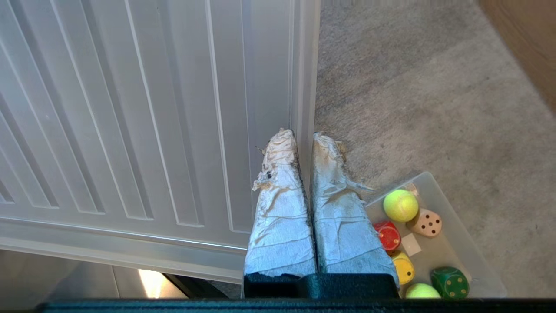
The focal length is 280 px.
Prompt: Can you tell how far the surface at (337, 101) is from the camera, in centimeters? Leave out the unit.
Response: 64.3

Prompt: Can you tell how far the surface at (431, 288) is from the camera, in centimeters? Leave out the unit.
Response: 54.6

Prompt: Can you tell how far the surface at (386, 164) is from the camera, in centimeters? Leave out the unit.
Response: 62.2

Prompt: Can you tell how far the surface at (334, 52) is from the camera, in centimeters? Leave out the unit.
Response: 66.3

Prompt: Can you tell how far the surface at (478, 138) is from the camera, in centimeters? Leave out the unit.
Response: 62.5

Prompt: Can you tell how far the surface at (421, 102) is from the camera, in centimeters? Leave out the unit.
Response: 64.0

